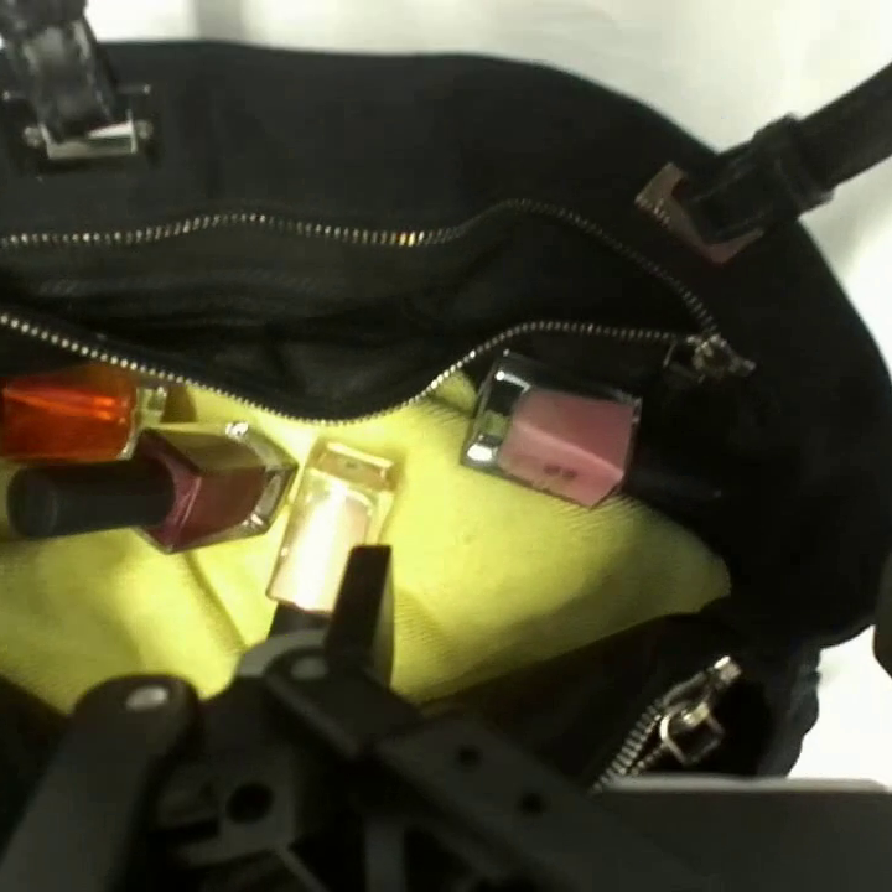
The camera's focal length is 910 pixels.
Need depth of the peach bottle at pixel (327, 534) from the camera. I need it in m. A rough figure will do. 0.26 m
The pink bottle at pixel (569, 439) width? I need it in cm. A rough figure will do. 4 cm
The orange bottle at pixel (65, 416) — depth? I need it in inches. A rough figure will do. 10 in
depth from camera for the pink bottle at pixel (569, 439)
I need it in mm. 246 mm
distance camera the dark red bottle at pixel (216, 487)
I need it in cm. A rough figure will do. 24 cm
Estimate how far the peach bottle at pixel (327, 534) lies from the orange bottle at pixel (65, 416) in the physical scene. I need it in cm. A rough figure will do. 8 cm
